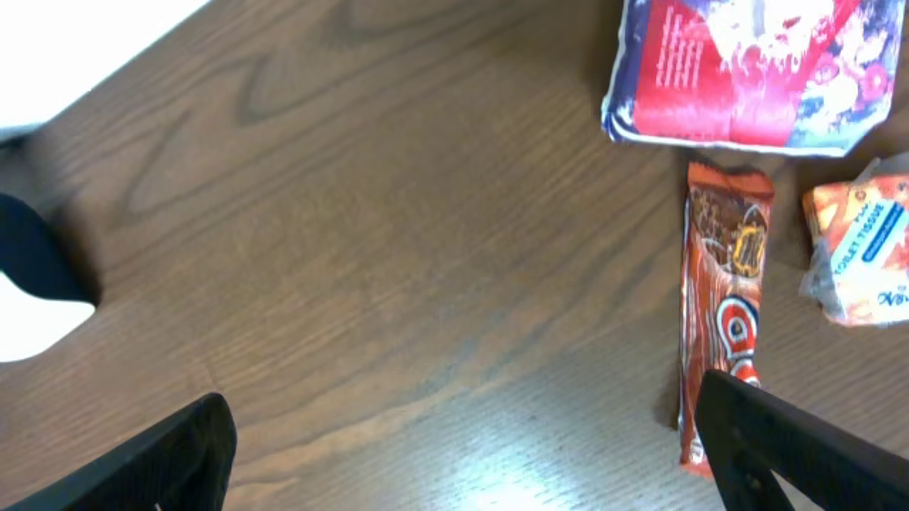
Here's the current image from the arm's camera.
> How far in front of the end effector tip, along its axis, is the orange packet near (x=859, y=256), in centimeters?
roughly 14.2 centimeters
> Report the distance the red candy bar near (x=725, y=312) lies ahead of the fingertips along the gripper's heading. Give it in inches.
roughly 6.0 inches
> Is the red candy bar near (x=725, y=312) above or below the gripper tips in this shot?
above
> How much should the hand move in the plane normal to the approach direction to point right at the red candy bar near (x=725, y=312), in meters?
right: 0.155 meters and down: 0.068 meters
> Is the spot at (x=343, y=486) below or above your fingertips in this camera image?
below
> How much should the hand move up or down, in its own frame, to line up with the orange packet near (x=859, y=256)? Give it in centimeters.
down: 2.7 centimeters
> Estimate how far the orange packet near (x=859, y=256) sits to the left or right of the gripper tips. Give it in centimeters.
right: 20.9 centimeters
